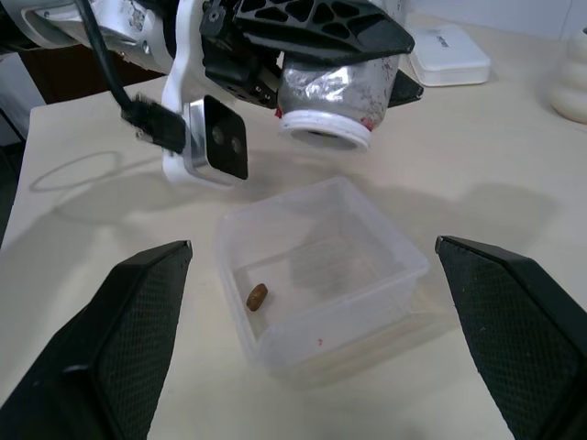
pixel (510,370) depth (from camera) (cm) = 7.0
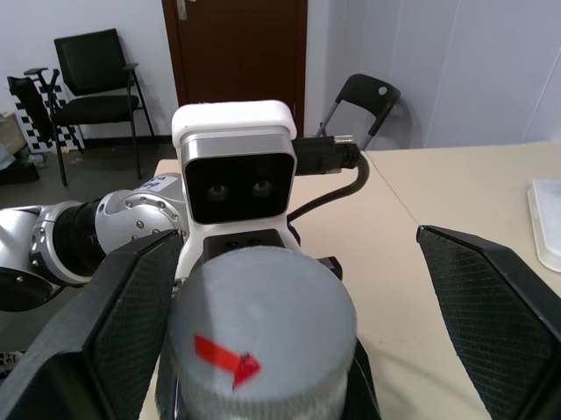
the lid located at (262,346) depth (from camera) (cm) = 7.0
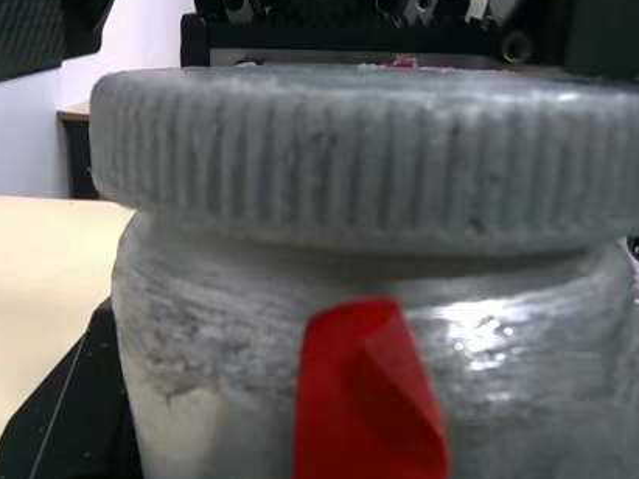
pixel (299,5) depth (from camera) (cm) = 12.1
